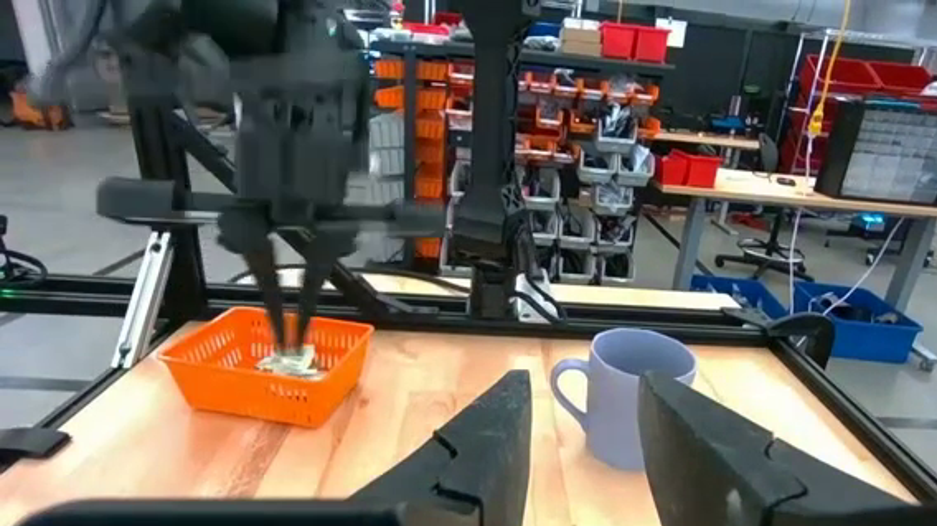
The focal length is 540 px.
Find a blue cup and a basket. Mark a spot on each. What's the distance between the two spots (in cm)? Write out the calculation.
Blue cup: pixel (632, 352), depth: about 47.2 cm
Basket: pixel (207, 376), depth: about 44.6 cm
Gap in the image plane: about 36.2 cm
Depth gap = 47.2 - 44.6 = 2.6 cm
Total distance = sqrt(gap in the image plane^2 + depth gap^2) = sqrt(36.2^2 + 2.6^2) = 36.3 cm
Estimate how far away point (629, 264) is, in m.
2.386
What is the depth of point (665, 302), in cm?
78.0
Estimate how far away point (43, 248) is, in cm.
268.1
